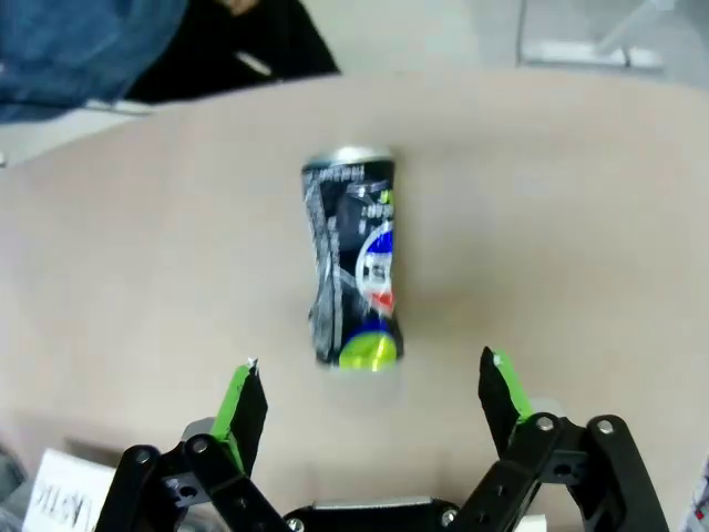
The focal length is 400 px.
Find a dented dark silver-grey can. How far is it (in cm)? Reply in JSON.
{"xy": [353, 268], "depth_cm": 20.1}
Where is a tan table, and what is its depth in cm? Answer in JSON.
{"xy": [576, 222], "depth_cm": 21.7}
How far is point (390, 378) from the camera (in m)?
0.251
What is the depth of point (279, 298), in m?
0.257
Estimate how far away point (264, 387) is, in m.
0.268
